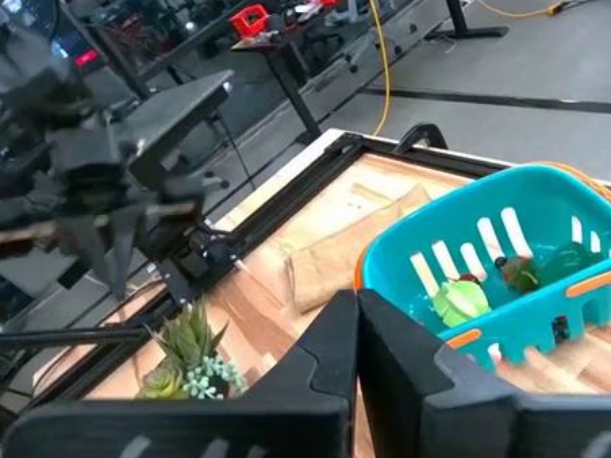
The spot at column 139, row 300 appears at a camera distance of 0.816 m.
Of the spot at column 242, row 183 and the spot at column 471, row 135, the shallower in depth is the spot at column 471, row 135.
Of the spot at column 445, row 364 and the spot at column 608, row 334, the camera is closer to the spot at column 445, row 364.
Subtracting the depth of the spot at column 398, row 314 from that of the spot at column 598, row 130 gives 1.792 m.
